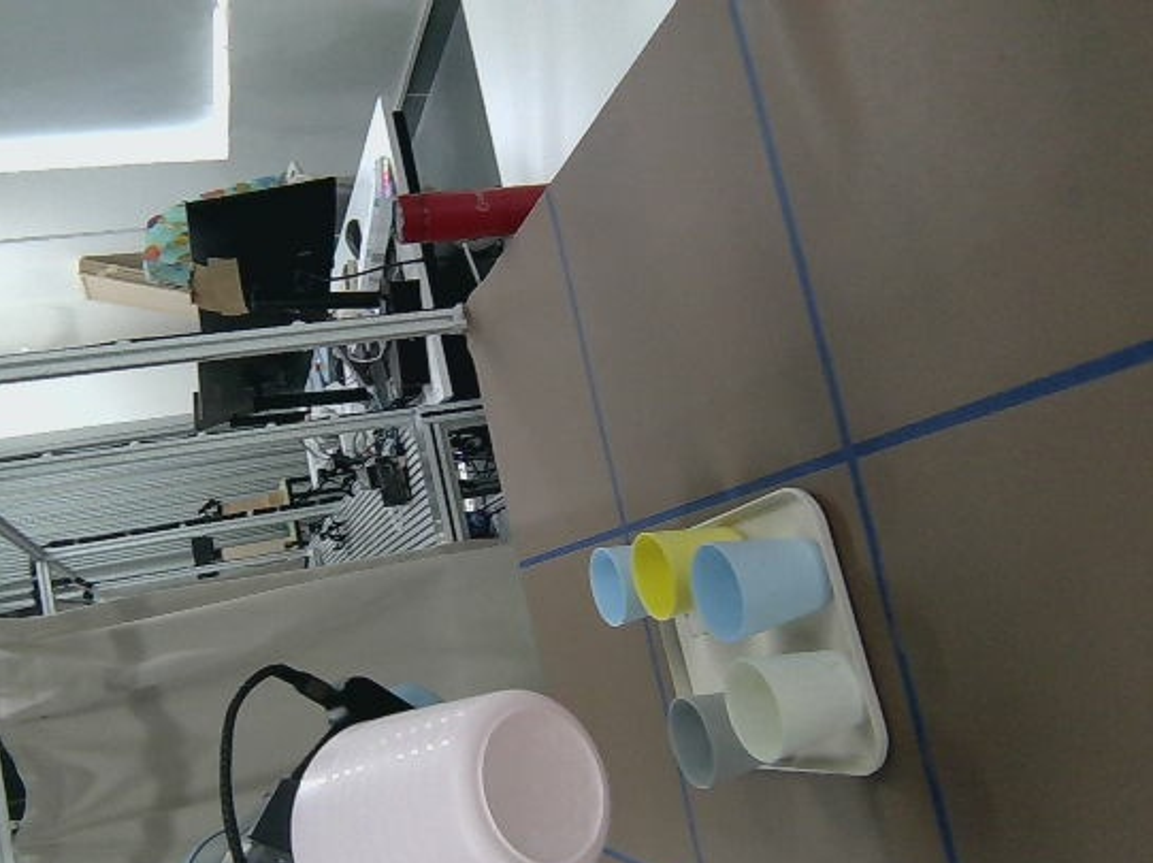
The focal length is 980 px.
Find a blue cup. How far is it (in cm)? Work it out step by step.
Position in the image: (757, 584)
Edges: (695, 602), (822, 560)
Size in pixels = √((822 − 695)² + (602 − 560)²) = 134 px
True size ≈ 10.7 cm
Distance from the camera = focal length × true size ÷ size in pixels = 980 × 10.7 ÷ 134 = 78.3 cm
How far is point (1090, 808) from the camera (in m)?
0.58
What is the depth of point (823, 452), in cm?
77.5
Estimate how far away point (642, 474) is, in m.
1.13
